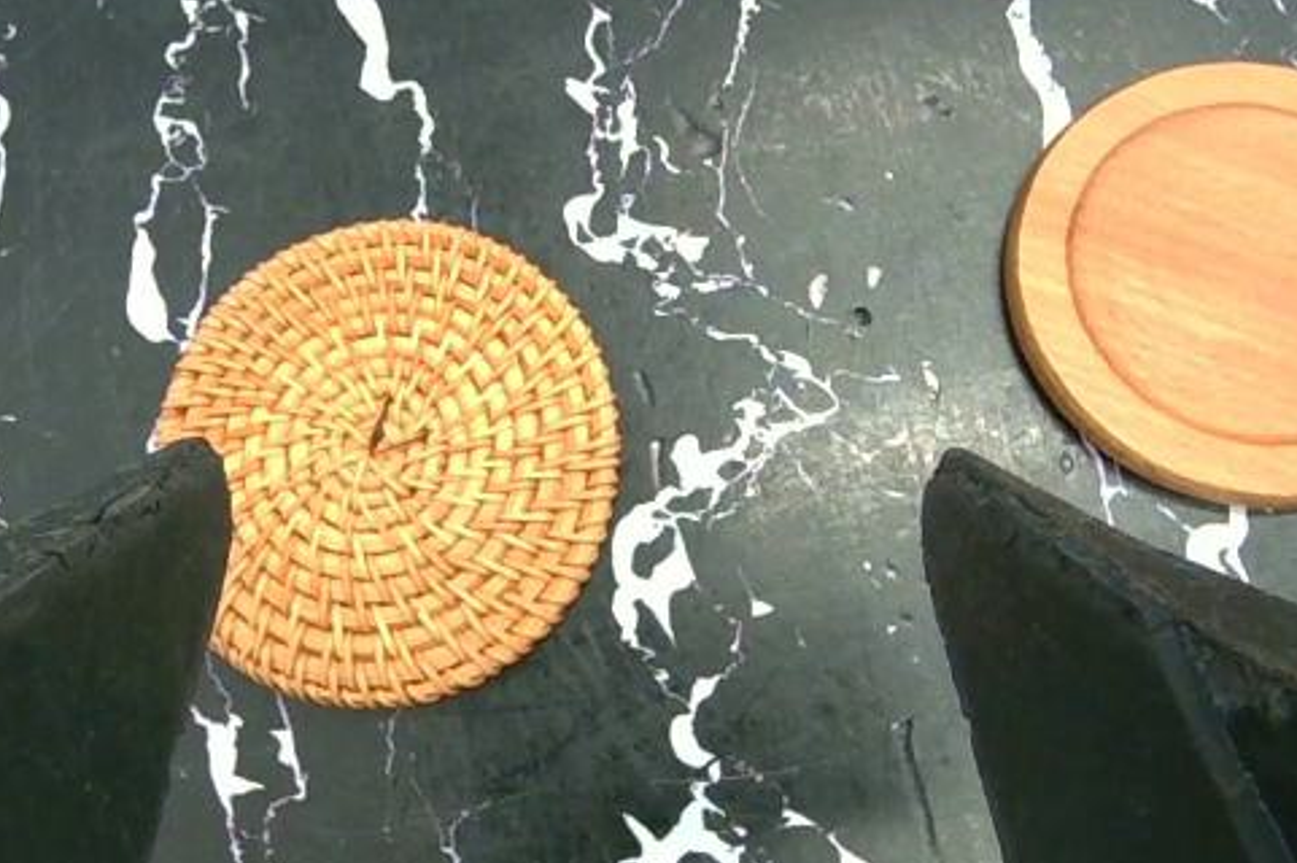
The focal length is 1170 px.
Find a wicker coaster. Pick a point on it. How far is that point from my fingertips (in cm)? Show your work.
Where the fingertips would meet: at (572, 471), depth ≈ 14.9 cm
Wicker coaster: at (395, 389), depth ≈ 23.7 cm
Ahead = object depth - fingertip depth = 23.7 - 14.9 = 8.8 cm
Right of the fingertips ≈ -3.7 cm
Down from the fingertips ≈ -0.6 cm
Straight-line distance = sqrt(ahead^2 + right^2 + down^2) = sqrt(8.8^2 + (-3.7)^2 + (-0.6)^2) = 9.6 cm
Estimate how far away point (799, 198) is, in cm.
24.5
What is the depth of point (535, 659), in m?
0.23
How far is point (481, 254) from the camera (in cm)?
24.4
